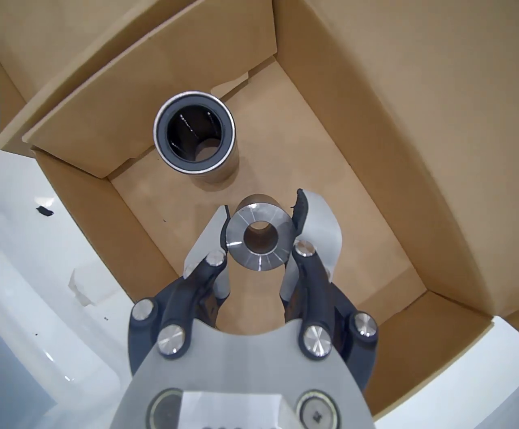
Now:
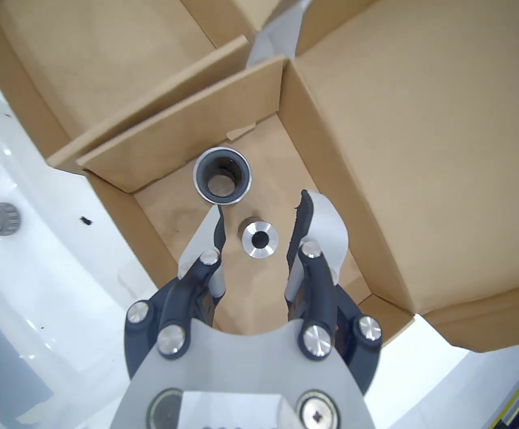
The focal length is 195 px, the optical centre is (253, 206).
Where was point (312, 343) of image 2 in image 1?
on the gripper
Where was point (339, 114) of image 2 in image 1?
[360, 23]
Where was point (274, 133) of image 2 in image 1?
[276, 86]
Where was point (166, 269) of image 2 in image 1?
[146, 269]
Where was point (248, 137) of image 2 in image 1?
[241, 95]
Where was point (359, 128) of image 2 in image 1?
[394, 37]
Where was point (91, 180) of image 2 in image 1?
[40, 160]
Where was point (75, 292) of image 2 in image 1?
[62, 298]
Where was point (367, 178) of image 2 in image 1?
[417, 115]
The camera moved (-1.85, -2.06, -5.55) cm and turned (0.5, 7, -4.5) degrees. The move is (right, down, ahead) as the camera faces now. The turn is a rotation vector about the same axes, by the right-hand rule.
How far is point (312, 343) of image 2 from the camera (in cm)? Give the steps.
Same point in image 1: it moves with the camera, so can't triangulate
Depth ≈ 5.4 cm
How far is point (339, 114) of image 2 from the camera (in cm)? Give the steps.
Same point in image 1: (360, 23)
Lens distortion: too large to triangulate
Depth ≈ 16.9 cm
